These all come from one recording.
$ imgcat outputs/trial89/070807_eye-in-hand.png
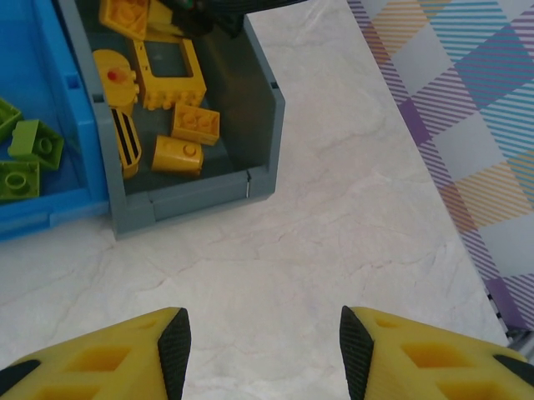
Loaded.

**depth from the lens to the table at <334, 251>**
39.4 cm

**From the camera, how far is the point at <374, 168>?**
47.5 cm

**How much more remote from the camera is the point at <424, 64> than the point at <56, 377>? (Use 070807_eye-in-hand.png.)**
51.4 cm

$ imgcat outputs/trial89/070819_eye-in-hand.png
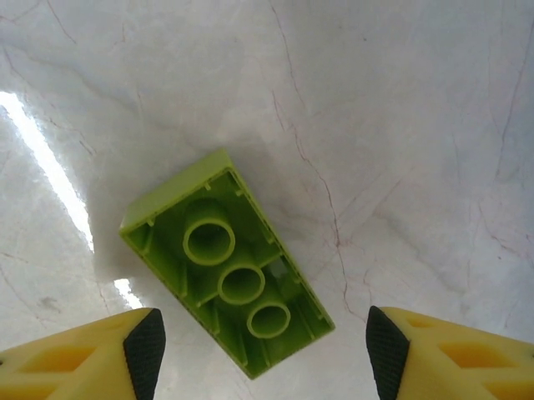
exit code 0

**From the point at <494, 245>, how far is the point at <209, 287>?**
12.1 cm

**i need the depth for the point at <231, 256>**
9.1 cm

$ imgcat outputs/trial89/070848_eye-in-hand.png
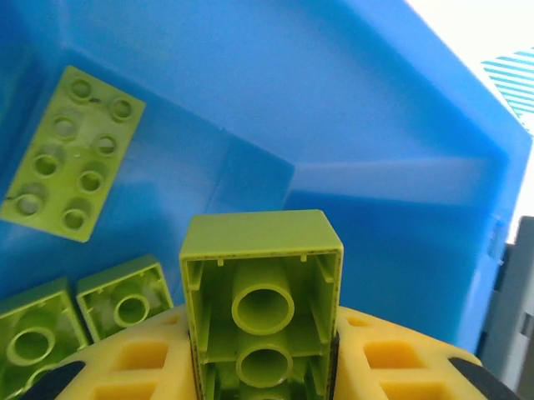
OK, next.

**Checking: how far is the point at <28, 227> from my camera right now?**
13.0 cm

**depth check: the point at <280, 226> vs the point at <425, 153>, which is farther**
The point at <425, 153>

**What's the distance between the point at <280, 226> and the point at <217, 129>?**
9.8 cm

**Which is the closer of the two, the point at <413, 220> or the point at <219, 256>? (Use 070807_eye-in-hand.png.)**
The point at <219, 256>

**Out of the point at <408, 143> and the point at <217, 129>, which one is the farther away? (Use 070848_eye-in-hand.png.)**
The point at <217, 129>

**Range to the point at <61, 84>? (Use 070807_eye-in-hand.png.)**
21.7 cm

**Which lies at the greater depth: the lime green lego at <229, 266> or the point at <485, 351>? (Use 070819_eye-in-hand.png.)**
The lime green lego at <229, 266>

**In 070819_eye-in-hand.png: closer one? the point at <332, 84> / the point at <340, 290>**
The point at <332, 84>

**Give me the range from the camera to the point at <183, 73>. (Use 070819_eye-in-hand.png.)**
8.8 cm

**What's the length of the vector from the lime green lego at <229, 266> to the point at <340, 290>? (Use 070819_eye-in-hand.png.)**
5.8 cm

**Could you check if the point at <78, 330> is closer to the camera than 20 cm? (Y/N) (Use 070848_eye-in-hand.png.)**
Y

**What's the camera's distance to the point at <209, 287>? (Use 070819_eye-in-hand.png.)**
9.3 cm

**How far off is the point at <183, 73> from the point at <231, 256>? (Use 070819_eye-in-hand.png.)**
5.1 cm

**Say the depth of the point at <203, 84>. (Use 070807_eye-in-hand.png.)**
35.5 cm

